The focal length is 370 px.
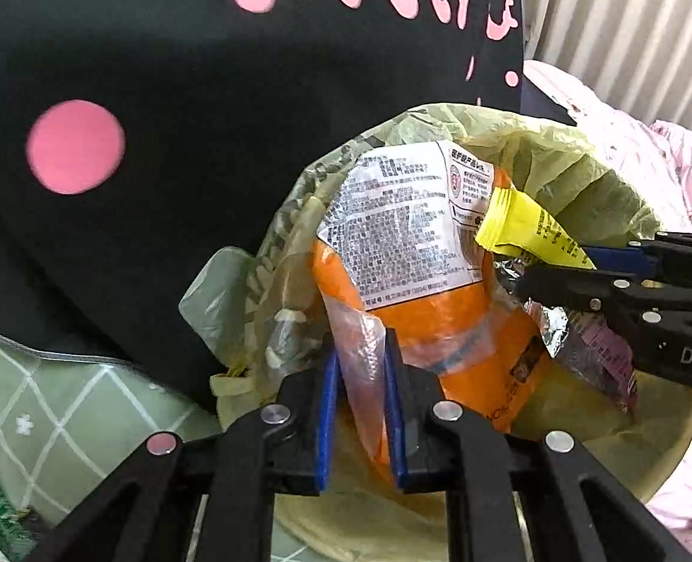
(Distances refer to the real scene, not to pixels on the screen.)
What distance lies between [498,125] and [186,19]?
0.15 m

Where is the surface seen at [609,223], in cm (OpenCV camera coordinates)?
(15.6, -3.2, 17.4)

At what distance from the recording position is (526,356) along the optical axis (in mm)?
148

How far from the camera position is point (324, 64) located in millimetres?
152

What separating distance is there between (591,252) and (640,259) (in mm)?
26

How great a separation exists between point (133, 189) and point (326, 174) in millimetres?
82

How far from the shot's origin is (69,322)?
0.477ft

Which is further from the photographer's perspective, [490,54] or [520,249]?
[490,54]

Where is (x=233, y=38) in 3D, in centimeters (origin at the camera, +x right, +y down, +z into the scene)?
(-4.5, -9.3, 11.4)

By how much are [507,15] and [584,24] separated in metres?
1.16

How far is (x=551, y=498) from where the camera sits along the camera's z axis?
5.4cm

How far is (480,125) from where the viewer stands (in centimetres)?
16.7

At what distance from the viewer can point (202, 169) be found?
139 mm

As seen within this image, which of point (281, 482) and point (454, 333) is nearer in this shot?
point (281, 482)

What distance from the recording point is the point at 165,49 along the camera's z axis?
0.10 m

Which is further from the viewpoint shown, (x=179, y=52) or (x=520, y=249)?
(x=520, y=249)

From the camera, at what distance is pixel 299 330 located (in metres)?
0.13

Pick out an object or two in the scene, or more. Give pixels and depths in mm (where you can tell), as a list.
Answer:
- wrapper (526,227): 140 mm
- orange bag (436,305): 130 mm
- bin (657,466)
